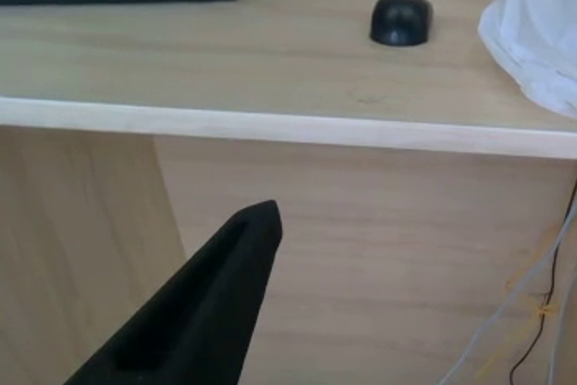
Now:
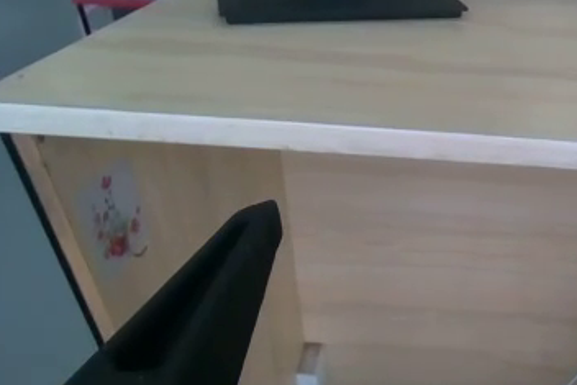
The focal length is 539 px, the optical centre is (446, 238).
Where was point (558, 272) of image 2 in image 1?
[439, 259]
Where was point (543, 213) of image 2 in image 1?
[413, 200]
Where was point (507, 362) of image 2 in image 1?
[406, 350]
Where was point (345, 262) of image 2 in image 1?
hidden
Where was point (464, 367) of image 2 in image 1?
[366, 354]
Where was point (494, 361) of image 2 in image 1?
[393, 348]
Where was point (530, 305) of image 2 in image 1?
[418, 292]
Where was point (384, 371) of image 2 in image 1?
[288, 356]
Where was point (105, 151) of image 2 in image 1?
out of view
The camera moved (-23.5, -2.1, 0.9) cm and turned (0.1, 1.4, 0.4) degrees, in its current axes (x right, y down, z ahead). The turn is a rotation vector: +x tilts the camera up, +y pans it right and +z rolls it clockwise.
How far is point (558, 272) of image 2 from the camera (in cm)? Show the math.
Match in image 1: (439, 259)
Lens distortion: small
With the camera's turn undone = (439, 259) rotated by (-0.1, -1.4, -0.4) degrees = (426, 260)
Disparity in x = 426 − 558 = -132 px
Pixels from centre = 426 − 446 = -20 px
Depth = (focal length × move right − pixels from centre × move ahead) / disparity = (539 × (-23.5) − (-20) × 0.9) / (-132) = (-12666.5 − (-18)) / (-132) = -12648.5 / (-132) = 95.8 cm
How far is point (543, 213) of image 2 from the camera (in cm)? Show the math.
Match in image 1: (413, 200)
Lens distortion: small
With the camera's turn undone = (413, 200) rotated by (-0.1, -1.4, -0.4) degrees = (400, 201)
Disparity in x = 400 − 543 = -143 px
Pixels from centre = 400 − 446 = -46 px
Depth = (focal length × move right − pixels from centre × move ahead) / disparity = (539 × (-23.5) − (-46) × 0.9) / (-143) = (-12666.5 − (-41.4)) / (-143) = -12625.1 / (-143) = 88.3 cm
